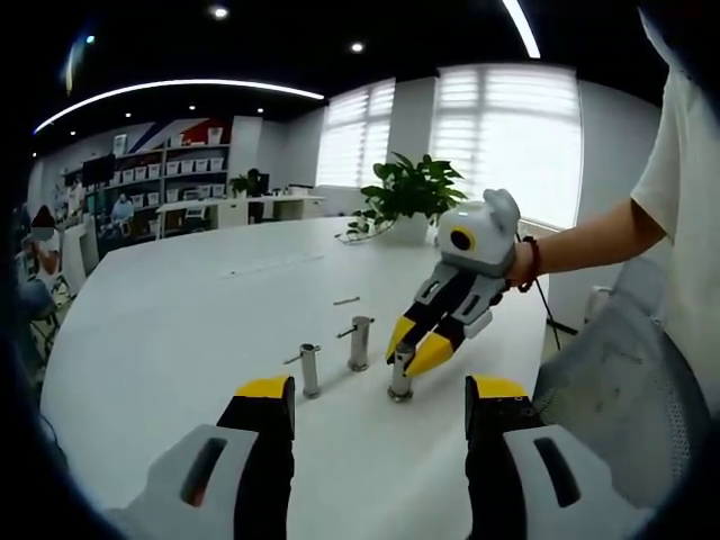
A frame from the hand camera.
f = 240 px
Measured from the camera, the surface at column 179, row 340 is 0.8 feet away.
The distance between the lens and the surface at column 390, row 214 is 2.8 feet.
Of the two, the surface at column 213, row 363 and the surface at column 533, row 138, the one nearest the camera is the surface at column 213, row 363.
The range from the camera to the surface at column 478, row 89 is 6.2 feet.
